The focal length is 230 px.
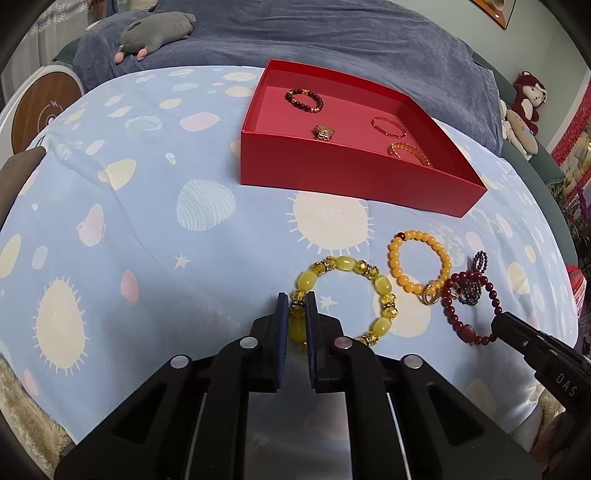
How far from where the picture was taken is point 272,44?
0.71 m

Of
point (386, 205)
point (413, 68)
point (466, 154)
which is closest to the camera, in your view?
point (386, 205)

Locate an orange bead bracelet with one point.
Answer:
(408, 152)

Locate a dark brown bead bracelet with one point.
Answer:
(304, 100)

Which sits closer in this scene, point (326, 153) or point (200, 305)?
point (200, 305)

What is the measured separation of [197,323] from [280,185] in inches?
4.58

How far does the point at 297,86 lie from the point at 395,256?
30.0 cm

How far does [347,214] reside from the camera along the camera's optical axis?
6.92 inches

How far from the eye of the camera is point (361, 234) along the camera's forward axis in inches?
6.61

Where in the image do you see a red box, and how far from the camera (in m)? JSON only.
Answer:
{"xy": [332, 174], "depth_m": 0.165}

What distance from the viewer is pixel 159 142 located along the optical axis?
18.7 centimetres

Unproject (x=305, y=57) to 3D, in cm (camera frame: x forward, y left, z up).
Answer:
(66.6, -3.6, 70.0)

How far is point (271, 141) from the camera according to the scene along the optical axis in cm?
13.9

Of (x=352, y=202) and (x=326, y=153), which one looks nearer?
(x=326, y=153)

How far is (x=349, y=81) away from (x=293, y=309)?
13.63 inches

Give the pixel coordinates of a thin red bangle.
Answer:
(387, 126)

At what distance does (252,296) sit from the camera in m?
0.13

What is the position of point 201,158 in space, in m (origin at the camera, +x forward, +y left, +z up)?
(0.182, 0.085, 0.073)

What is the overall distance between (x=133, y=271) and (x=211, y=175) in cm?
9.7

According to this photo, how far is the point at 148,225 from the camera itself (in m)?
0.14

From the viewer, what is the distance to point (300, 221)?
16.4cm
